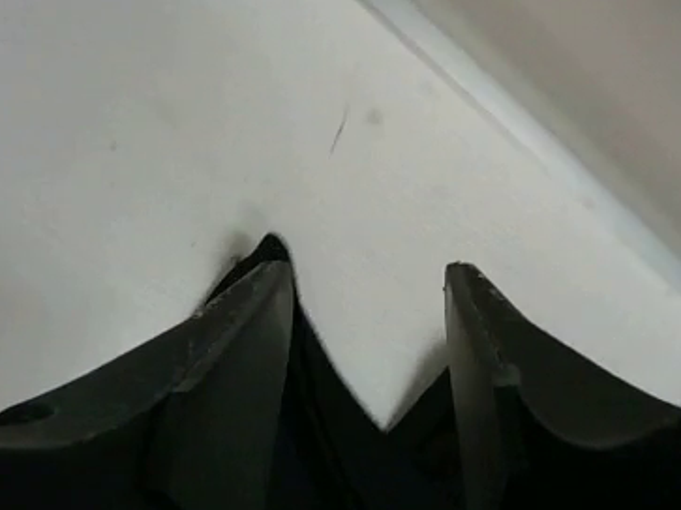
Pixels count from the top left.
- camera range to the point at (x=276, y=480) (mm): 295
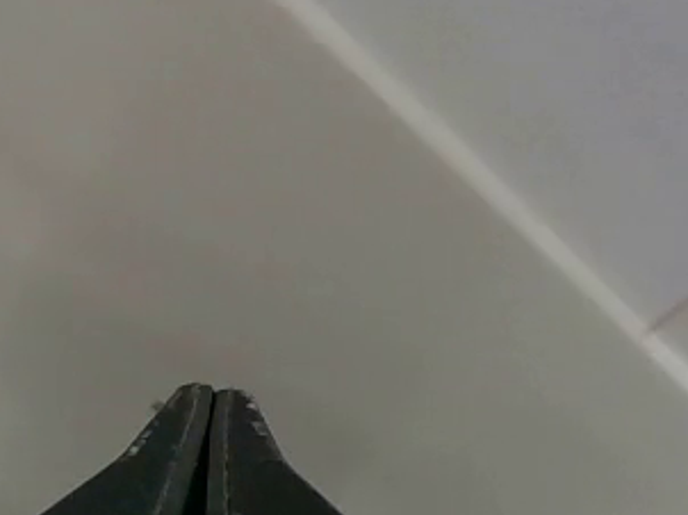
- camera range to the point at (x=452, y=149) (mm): 488
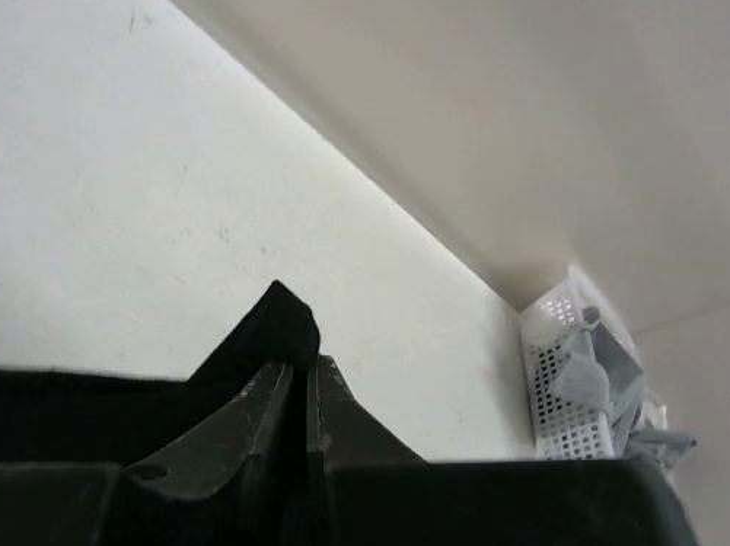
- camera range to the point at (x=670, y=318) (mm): 925
